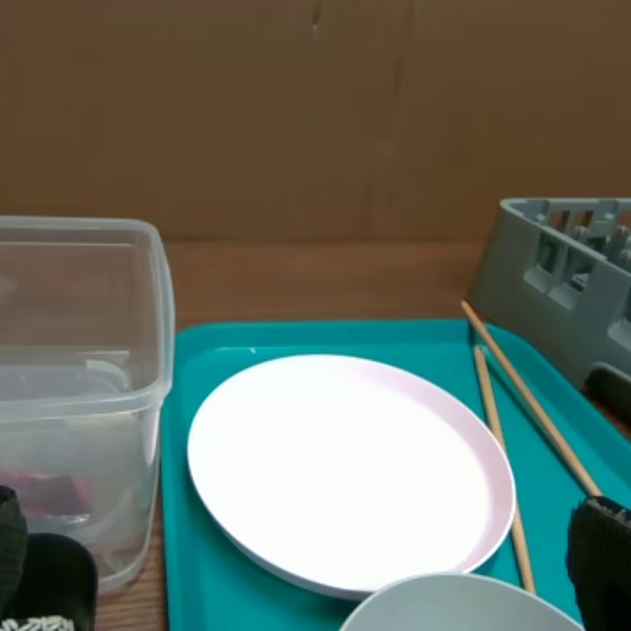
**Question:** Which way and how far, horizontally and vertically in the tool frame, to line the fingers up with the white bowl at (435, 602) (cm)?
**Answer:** 5.5 centimetres right, 13.0 centimetres down

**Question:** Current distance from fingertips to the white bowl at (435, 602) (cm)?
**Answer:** approx. 16.3 centimetres

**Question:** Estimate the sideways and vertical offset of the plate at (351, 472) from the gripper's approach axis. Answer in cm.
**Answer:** 3.1 centimetres right, 15.7 centimetres down

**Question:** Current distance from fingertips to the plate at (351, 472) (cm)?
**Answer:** approx. 24.8 centimetres

